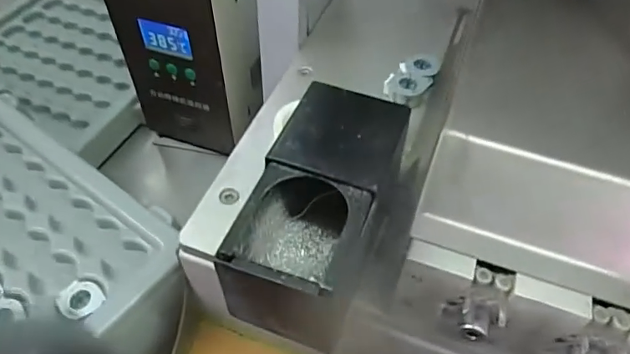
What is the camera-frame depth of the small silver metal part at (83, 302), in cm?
30.9
